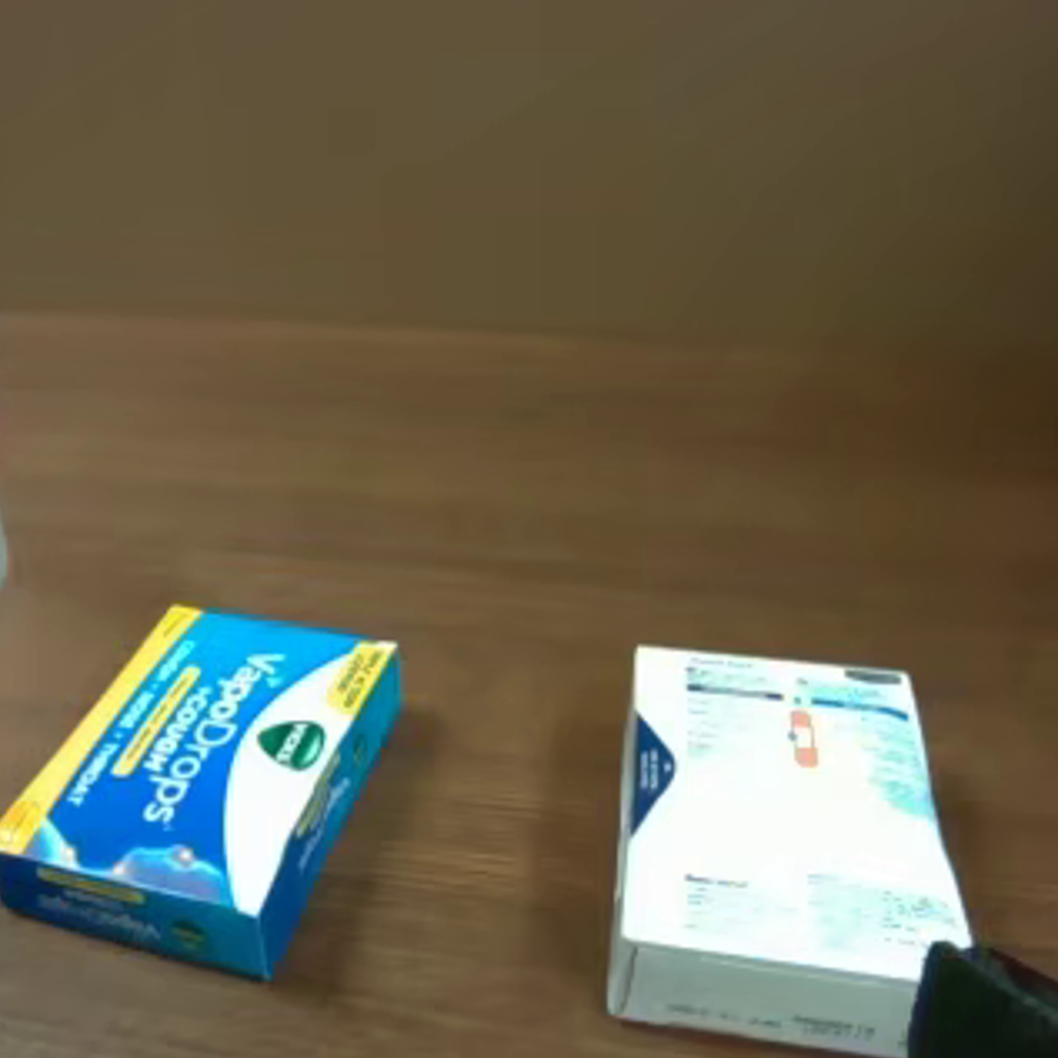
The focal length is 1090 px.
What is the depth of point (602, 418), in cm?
52.2
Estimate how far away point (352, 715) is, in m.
0.32
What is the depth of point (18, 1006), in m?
0.28
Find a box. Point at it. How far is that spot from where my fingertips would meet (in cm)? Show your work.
Where the fingertips would meet: at (421, 994), depth ≈ 9.5 cm
Box: at (155, 849), depth ≈ 28.1 cm
Forward = object depth − fingertip depth = 28.1 − 9.5 = 18.6 cm
Right of the fingertips ≈ -7.0 cm
Down from the fingertips ≈ 3.1 cm
Total distance = √(forward² + right² + down²) = √(18.6² + (-7.0)² + 3.1²) = 20.1 cm
